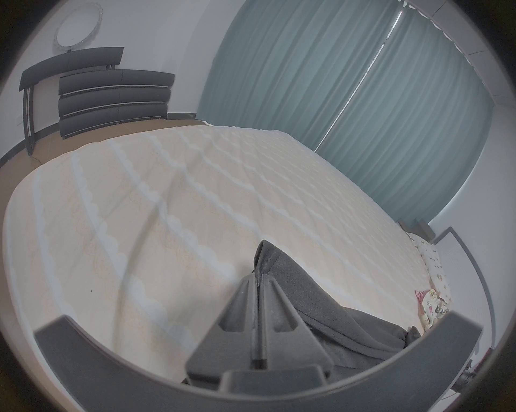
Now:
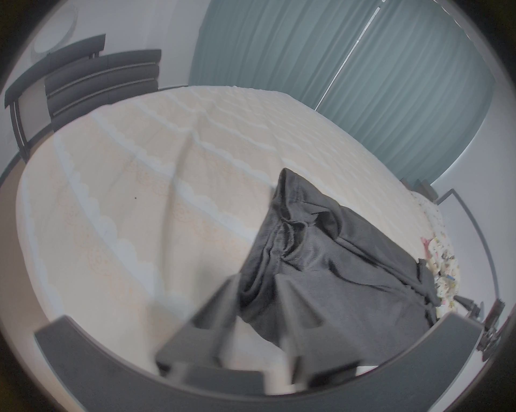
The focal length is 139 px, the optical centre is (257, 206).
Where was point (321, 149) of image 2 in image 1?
[313, 210]
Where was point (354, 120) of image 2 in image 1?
[353, 162]
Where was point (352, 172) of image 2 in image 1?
[345, 235]
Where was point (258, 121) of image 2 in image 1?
[245, 177]
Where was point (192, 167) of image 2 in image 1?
[149, 256]
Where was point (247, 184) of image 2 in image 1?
[207, 282]
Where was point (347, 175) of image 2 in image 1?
[338, 241]
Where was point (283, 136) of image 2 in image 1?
[271, 197]
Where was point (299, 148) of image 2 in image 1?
[286, 214]
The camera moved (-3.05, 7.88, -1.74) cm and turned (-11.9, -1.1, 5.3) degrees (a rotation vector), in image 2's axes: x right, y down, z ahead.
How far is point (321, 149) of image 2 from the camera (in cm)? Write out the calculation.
Same point in image 1: (313, 210)
Lens distortion: too large to triangulate
Estimated depth ~ 33.2 cm
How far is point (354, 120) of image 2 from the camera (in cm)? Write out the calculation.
Same point in image 1: (353, 162)
Lens distortion: too large to triangulate
Estimated depth ~ 104.2 cm
